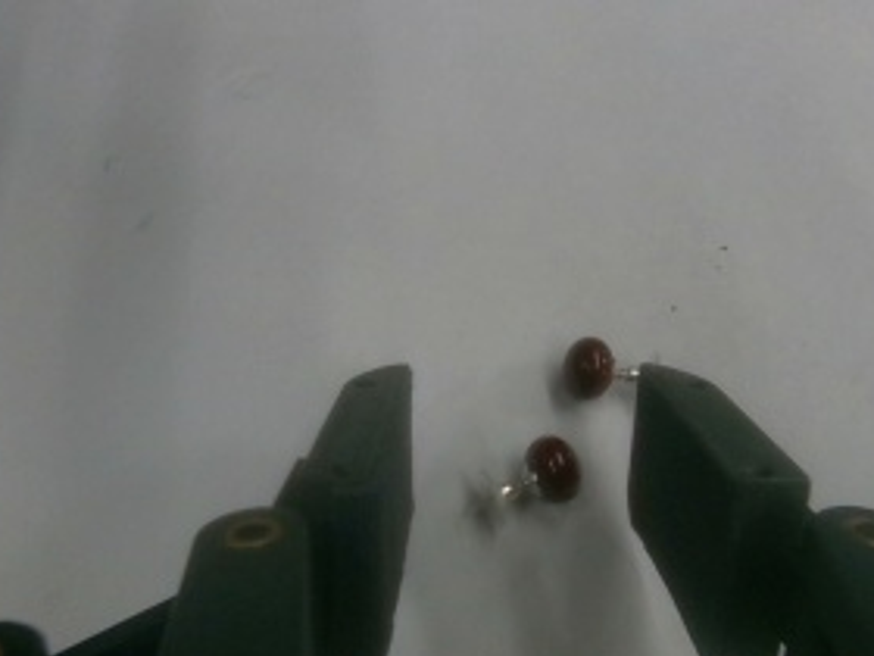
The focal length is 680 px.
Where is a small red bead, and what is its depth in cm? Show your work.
Location: (550, 457)
Edge pixels: (539, 438), (570, 499)
Span in the image = √((570 − 539)² + (499 − 438)²) = 68 px
Actual span ≈ 1.2 cm
Distance = focal length × actual span ÷ span in the image = 680 × 1.2 ÷ 68 = 12.0 cm
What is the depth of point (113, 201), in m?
0.14
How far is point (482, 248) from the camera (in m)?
0.14
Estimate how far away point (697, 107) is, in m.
0.17
